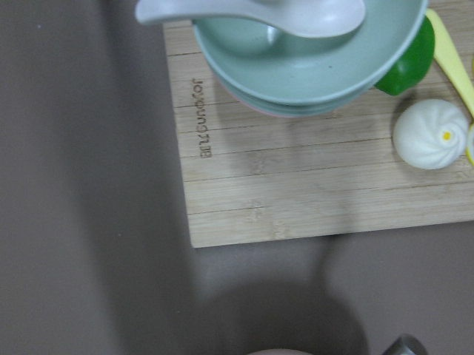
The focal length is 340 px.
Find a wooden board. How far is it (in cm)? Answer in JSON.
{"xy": [324, 174], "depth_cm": 31.5}
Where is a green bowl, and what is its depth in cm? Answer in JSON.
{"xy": [284, 69], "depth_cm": 24.7}
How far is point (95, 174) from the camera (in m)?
0.32
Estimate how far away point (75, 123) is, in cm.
31.8
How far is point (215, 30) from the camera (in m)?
0.23
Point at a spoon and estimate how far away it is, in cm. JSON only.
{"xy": [309, 18], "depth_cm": 23.2}
